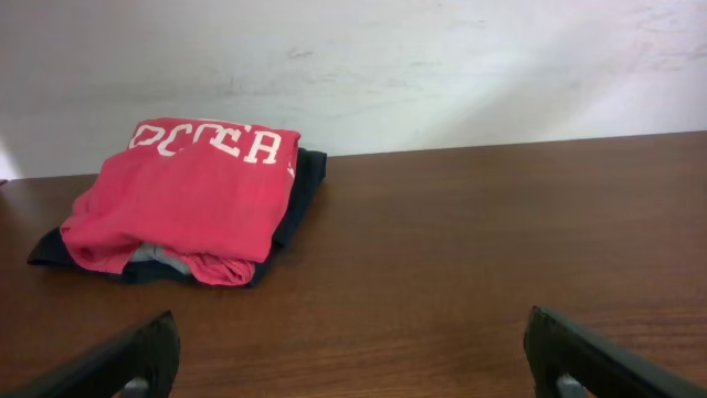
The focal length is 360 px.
Q: Pixel column 161, row 332 closer than 1.4 inches to the lens?
A: No
Q: Pixel column 16, row 175 closer than 12 inches to the lens?
A: No
Q: Pixel column 139, row 140 closer than 10 inches to the lens?
A: No
Q: Pixel column 681, row 118 closer than 20 inches to the lens?
A: No
Q: Pixel column 400, row 270 closer than 6.4 inches to the lens?
A: No
Q: Pixel column 560, row 345 closer than 6 inches to the lens?
A: Yes
